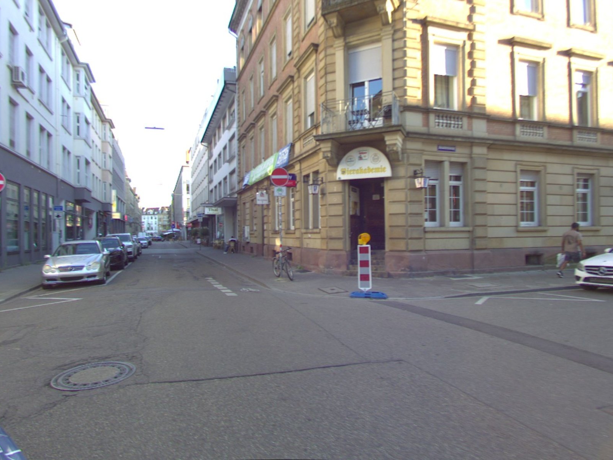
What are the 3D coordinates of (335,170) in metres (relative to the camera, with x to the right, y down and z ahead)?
(0.96, -1.96, 13.10)

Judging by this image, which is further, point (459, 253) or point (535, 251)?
point (535, 251)

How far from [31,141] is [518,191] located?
22.9 meters

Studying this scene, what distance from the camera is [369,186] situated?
14.3 metres

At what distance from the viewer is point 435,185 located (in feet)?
43.9

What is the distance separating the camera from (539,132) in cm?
1442

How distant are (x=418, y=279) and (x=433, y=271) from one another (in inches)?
28.7

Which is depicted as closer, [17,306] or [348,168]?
[17,306]

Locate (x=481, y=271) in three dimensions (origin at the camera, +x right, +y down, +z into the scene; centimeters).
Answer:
(579, 136, 1308)

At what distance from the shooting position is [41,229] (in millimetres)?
20649

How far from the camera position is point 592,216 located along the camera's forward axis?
1569 cm

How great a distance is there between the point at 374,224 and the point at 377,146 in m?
2.99

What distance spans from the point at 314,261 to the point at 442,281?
15.1ft

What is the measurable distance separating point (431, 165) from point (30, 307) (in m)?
11.9

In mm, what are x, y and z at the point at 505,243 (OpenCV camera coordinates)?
(6932, 463, 13804)

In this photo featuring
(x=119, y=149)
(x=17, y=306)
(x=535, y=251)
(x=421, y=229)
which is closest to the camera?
(x=17, y=306)

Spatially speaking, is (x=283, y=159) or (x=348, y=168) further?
(x=283, y=159)

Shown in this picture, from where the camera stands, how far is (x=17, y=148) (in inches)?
681

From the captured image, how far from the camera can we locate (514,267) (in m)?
13.8

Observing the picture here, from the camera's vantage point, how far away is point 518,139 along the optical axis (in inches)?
550

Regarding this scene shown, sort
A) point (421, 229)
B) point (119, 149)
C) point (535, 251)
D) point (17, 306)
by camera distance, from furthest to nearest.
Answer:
point (119, 149), point (535, 251), point (421, 229), point (17, 306)

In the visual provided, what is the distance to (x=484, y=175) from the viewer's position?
43.5 feet

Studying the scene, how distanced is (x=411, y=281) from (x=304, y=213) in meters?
5.53
